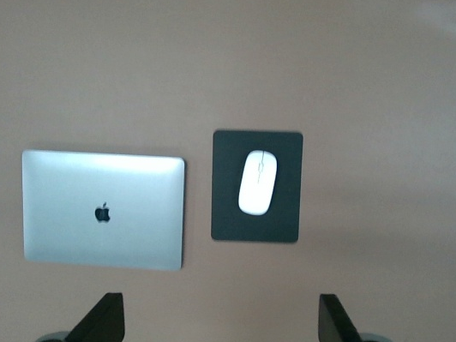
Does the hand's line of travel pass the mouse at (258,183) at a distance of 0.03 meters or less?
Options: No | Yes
No
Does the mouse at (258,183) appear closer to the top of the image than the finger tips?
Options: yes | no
yes
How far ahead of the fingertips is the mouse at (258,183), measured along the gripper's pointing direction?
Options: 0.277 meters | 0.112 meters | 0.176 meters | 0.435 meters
0.435 meters
